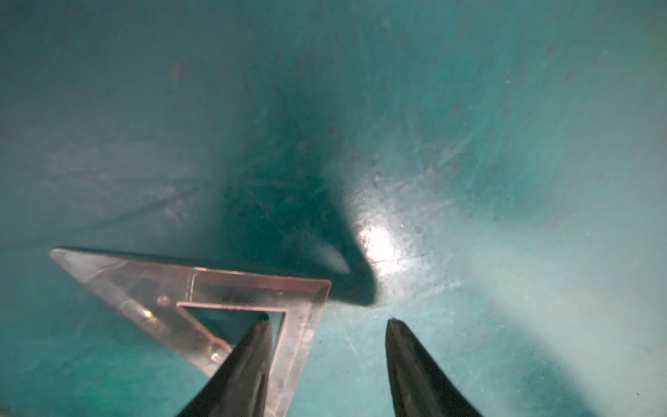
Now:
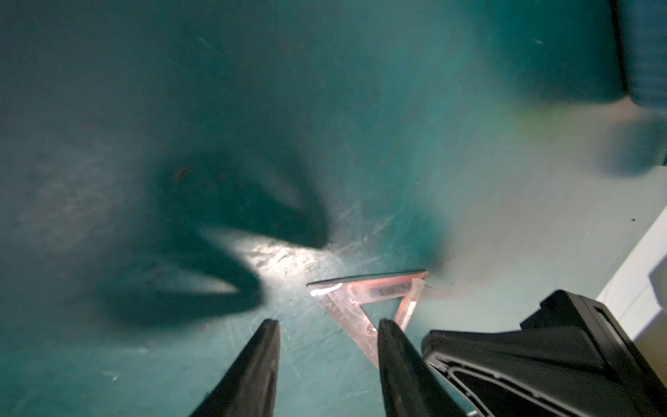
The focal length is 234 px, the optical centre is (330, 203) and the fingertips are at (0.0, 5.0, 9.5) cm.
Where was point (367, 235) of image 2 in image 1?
[431, 166]
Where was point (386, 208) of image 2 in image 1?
[458, 125]
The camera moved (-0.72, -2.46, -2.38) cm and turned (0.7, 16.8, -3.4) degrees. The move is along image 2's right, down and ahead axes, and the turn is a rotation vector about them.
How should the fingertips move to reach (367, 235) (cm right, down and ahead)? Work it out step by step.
In image 1: (431, 166)
Lens distortion: small
Without the rotation = (431, 166) rotated by (-0.7, -16.8, 3.4) degrees = (359, 175)
Shift in y = 175 - 235 = -60 px
Pixels from centre = 175 - 203 = -28 px
Depth = (focal length * move down - pixels from centre * move ahead) / shift = (234 * (-2.46) - (-28) * (-2.38)) / (-60) = (-575.64 - 66.64) / (-60) = -642.28 / (-60) = 10.7 cm
Right of the camera = (x - centre x) * depth / focal length = (367 - 330) * 10.7 / 234 = 1.7 cm
Down from the camera = (y - centre y) * depth / focal length = (235 - 203) * 10.7 / 234 = 1.5 cm
Offset = (right, down, depth) - fingertips = (1.7, 1.5, 10.7) - (0.0, 5.0, 9.5) = (1.7, -3.5, 1.2) cm
Would the fingertips close on that exact spot? no
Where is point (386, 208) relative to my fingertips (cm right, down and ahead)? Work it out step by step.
In image 1: (458, 125)
Lens distortion: small
Without the rotation = (458, 125) rotated by (-0.7, -16.8, 3.4) degrees = (383, 141)
Shift in y = 141 - 208 = -67 px
Pixels from centre = 141 - 203 = -62 px
Depth = (focal length * move down - pixels from centre * move ahead) / shift = (234 * (-2.46) - (-62) * (-2.38)) / (-67) = (-575.64 - 147.56) / (-67) = -723.2 / (-67) = 10.8 cm
Right of the camera = (x - centre x) * depth / focal length = (386 - 330) * 10.8 / 234 = 2.6 cm
Down from the camera = (y - centre y) * depth / focal length = (208 - 203) * 10.8 / 234 = 0.2 cm
Offset = (right, down, depth) - fingertips = (2.6, 0.2, 10.8) - (0.0, 5.0, 9.5) = (2.6, -4.8, 1.3) cm
Would the fingertips close on that exact spot? no
